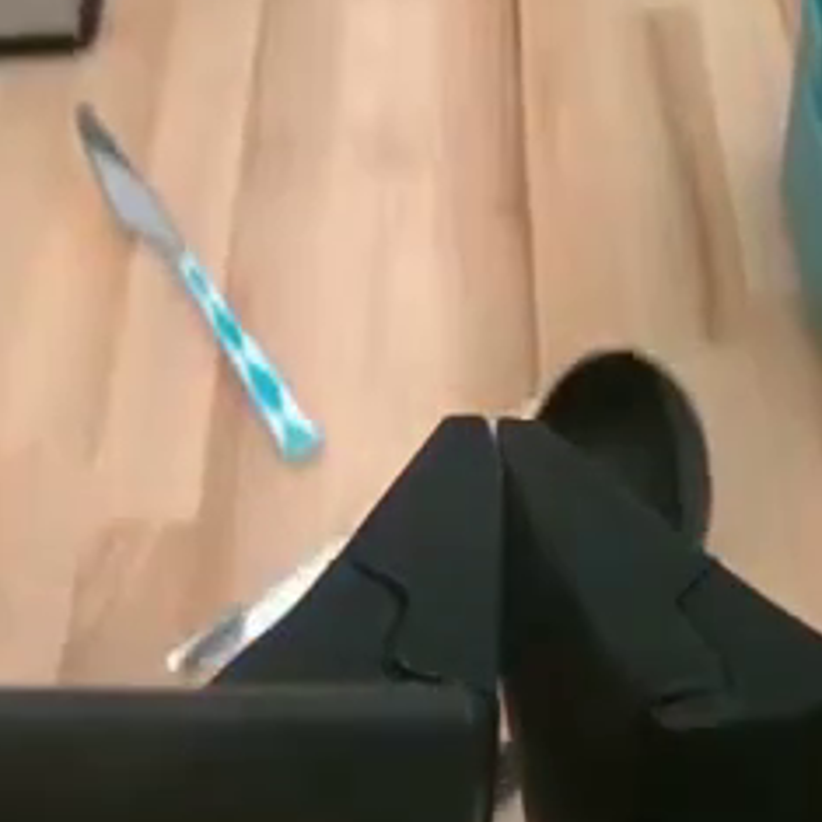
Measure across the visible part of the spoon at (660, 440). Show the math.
Actual size: about 6.4 cm
Opposite edges: (568, 369), (712, 480)
Size in pixels = sqrt((712 - 568)^2 + (480 - 369)^2) = 182 px
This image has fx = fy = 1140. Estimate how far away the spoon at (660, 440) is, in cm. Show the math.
Distance = focal length * actual size / size in pixels = 1140 * 6.4 / 182 = 40.1 cm
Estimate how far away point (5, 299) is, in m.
0.52
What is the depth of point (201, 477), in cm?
46.3
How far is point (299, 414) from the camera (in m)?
0.47
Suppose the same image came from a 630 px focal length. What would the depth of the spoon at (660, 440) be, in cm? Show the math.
Distance = focal length * actual size / size in pixels = 630 * 6.4 / 182 = 22.2 cm
